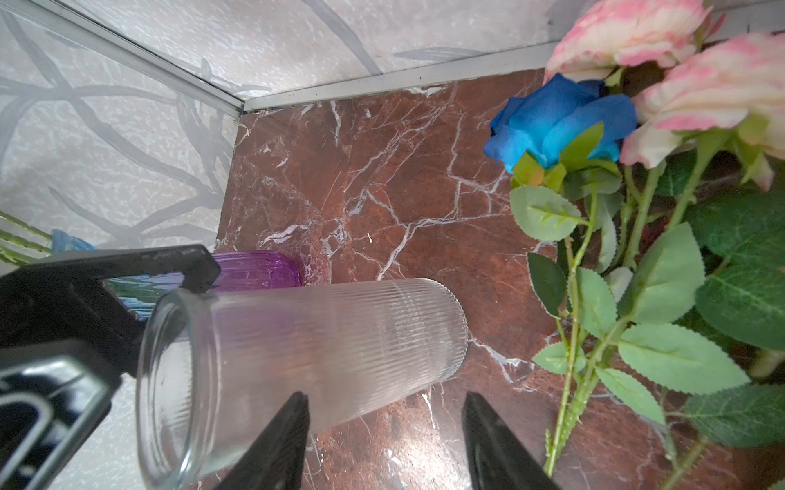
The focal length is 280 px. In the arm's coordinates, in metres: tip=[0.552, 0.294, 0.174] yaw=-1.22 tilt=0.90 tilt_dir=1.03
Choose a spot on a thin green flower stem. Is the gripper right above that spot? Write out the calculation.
Thin green flower stem: pixel (655, 172)
Spot straight below the gripper: (504, 346)
Error right in the image ≈ 0.097 m
Error up in the image ≈ 0.100 m
Image right, in the arm's axes = (cos(yaw), sin(yaw)) = (cos(-1.22), sin(-1.22)) = (0.344, -0.939)
Image up, in the arm's axes = (-sin(yaw), cos(yaw)) = (0.939, 0.344)
Move = error right × image right + error up × image up = 0.097 × (0.344, -0.939) + 0.100 × (0.939, 0.344) = (0.127, -0.057) m
Target = tip + move = (0.552, 0.294) + (0.127, -0.057) = (0.679, 0.237) m
Distance to move = √(0.127² + (-0.057)²) = 0.139 m
Lined up (within 0.02 m)? 0.139 ≥ 0.02, so no
